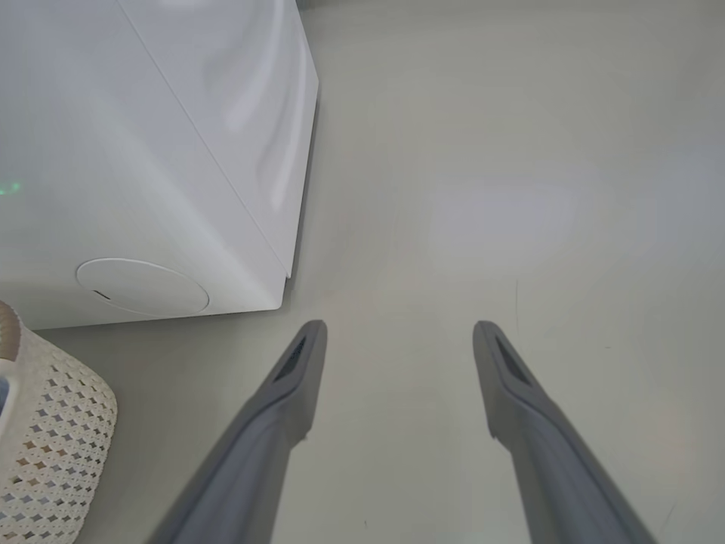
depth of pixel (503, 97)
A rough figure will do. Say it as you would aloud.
twenty-one inches
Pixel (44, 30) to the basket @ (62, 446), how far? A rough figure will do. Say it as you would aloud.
twelve inches
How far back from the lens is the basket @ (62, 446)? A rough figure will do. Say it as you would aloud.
twelve inches
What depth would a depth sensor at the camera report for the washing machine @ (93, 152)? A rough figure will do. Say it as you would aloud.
eight inches
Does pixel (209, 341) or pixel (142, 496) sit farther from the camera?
pixel (209, 341)
